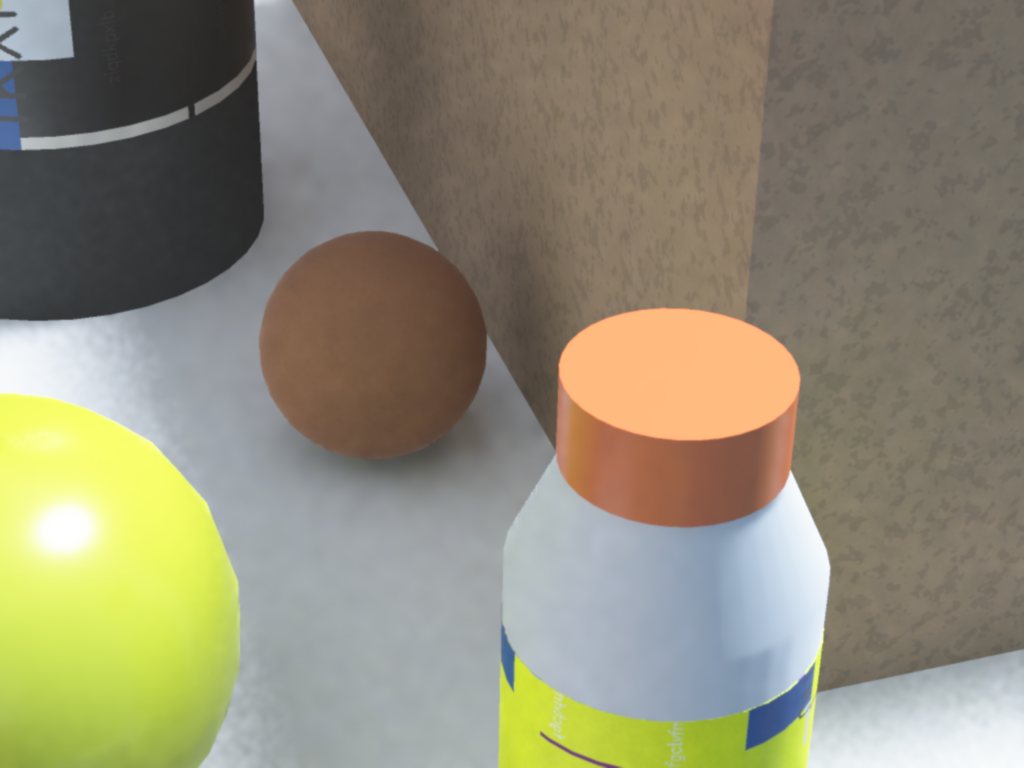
is the bottle @ 665,559 further away than 20 inches from cam
Reply YES or NO. -> NO
is the ball @ 373,345 further away than 9.3 inches from cam
Reply YES or NO. -> YES
is point 995,479 further away than 31 inches from cam
Reply YES or NO. -> NO
is point 220,346 further away than 9.4 inches from cam
Reply YES or NO. -> YES
